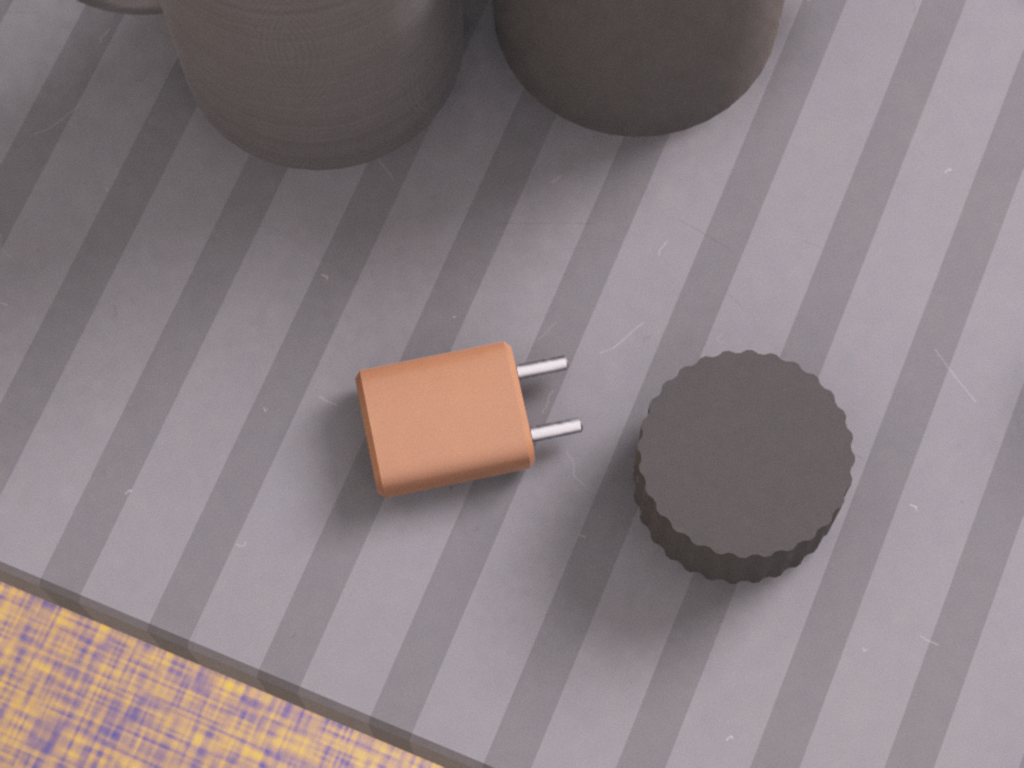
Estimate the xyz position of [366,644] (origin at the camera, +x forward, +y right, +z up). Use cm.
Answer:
(60.4, -4.0, -7.2)

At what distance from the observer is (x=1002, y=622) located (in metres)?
0.604

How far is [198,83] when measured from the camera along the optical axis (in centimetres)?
62.7

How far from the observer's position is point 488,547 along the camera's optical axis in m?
0.612

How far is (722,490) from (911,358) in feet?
0.268

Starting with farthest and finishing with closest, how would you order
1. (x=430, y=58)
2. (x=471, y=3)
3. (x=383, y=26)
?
(x=471, y=3) → (x=430, y=58) → (x=383, y=26)

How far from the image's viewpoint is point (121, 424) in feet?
2.049

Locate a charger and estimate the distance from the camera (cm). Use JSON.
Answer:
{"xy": [452, 418], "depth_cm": 60.8}

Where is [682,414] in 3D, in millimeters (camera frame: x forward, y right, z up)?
(591, 46, -8)

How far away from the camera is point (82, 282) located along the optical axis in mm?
638

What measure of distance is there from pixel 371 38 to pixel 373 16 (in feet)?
0.036

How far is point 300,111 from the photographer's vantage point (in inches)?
24.02

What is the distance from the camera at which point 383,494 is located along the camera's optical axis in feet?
1.998

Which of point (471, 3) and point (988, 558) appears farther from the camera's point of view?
point (471, 3)

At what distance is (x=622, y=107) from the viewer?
63.3 centimetres

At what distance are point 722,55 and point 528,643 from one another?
174 mm

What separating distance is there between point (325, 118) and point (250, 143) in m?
0.036
